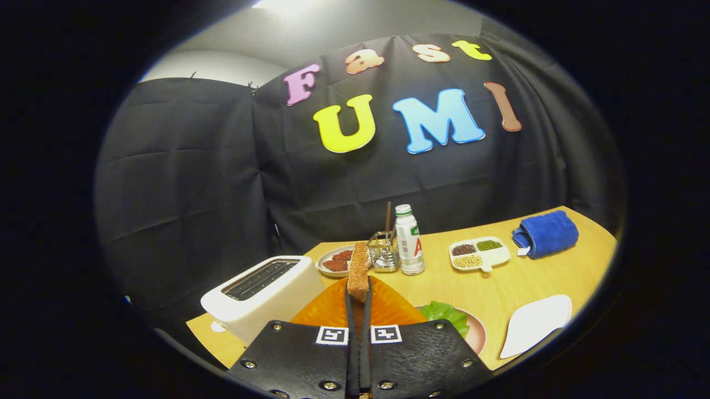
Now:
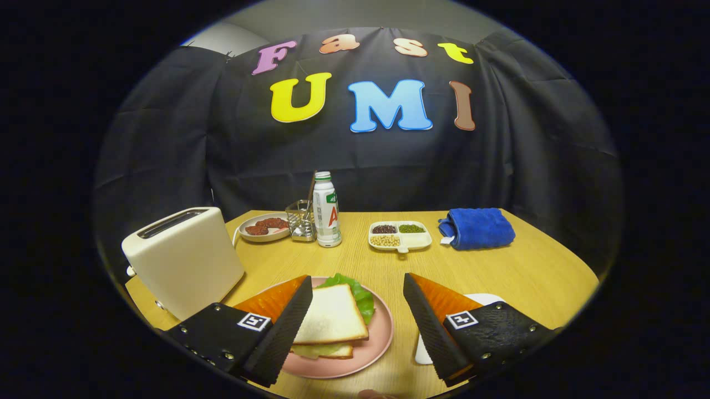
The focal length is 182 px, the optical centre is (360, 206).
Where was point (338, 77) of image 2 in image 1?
[378, 98]
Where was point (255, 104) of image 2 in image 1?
[303, 136]
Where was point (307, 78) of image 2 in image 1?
[348, 103]
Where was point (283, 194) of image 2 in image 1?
[352, 224]
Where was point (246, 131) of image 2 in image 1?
[301, 164]
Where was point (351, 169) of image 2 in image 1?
[418, 192]
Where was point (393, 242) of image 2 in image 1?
[476, 262]
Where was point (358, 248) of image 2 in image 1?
[442, 272]
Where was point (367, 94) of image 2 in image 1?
[414, 112]
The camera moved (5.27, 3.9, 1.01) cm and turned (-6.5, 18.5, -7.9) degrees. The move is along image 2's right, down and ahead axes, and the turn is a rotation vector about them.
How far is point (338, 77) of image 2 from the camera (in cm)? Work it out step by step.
Same point in image 1: (378, 98)
Lens distortion: too large to triangulate
Estimated depth ≈ 63.5 cm
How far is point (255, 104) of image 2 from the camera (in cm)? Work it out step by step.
Same point in image 1: (303, 136)
Lens distortion: too large to triangulate
Estimated depth ≈ 68.6 cm
